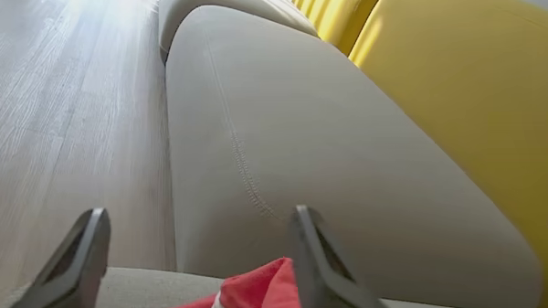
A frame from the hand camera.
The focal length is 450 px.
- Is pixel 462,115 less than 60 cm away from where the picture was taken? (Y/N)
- N
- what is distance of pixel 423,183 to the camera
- From the lens, pixel 423,183 is about 83.8 cm away.
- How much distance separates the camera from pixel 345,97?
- Looking through the camera, pixel 345,97 is about 107.9 cm away.
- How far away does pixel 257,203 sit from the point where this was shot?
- Measured from the camera, pixel 257,203 is 63.2 cm away.
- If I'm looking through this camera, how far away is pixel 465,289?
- The camera sees pixel 465,289 at a depth of 71.7 cm.
